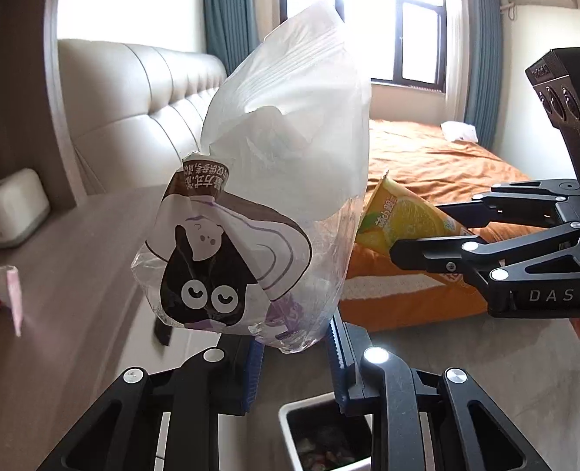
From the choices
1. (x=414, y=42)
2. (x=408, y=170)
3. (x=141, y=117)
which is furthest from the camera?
(x=414, y=42)

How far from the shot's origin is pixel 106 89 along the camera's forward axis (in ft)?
1.485

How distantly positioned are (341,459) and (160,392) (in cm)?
79.6

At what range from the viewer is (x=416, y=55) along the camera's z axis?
6.368 feet

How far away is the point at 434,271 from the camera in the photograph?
122 millimetres

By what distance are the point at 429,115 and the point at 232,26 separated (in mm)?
1988

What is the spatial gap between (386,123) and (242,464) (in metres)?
2.390

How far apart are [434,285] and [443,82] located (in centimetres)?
240.5

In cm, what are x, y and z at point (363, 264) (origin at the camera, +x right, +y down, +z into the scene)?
(19.1, 7.5, 68.1)

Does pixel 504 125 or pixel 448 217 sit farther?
pixel 504 125

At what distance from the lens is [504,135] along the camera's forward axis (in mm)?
2003

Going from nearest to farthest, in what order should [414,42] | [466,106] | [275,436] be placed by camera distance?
1. [275,436]
2. [414,42]
3. [466,106]

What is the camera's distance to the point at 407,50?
1.919 m

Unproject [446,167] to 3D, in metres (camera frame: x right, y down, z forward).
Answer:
(0.831, -0.369, 1.224)

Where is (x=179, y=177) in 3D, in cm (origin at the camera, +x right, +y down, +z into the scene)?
(-3.1, -1.7, 7.1)

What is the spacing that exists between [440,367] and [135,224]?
3.575 ft

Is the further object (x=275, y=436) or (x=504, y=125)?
(x=504, y=125)

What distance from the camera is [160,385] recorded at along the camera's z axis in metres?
0.068

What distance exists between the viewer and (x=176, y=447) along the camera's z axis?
0.138 feet

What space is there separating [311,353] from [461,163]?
132.2 centimetres

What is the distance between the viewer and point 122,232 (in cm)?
26.5

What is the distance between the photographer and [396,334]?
3.281 ft

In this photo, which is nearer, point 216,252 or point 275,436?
point 216,252
